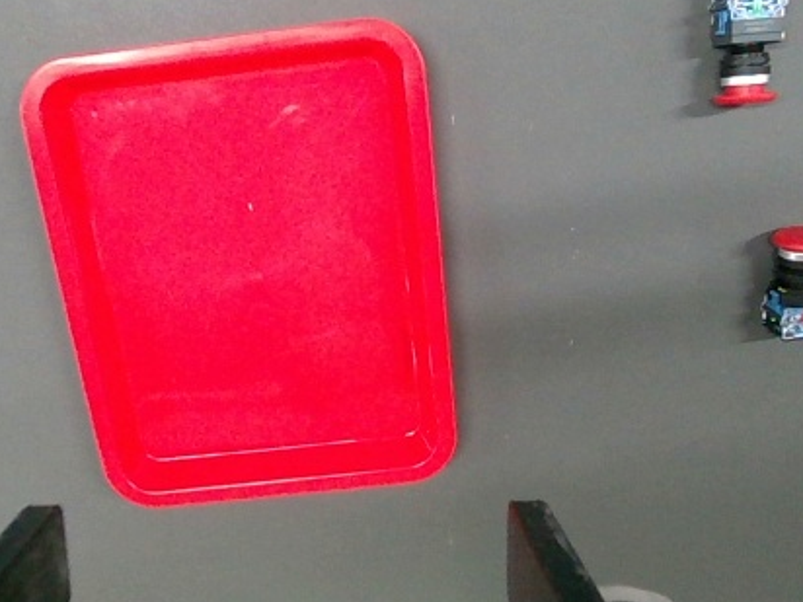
Sorting detections by x ascending, would the red-capped button at pixel column 792, row 238 come before or after an object sitting exactly at the image centre?
A) after
B) before
-> A
Suppose two copies of the red-capped button at pixel column 792, row 238 slid sideways at the same speed in opposite directions. Which way, right or left, is the one that exits the photo last going?
A) left
B) right
-> A
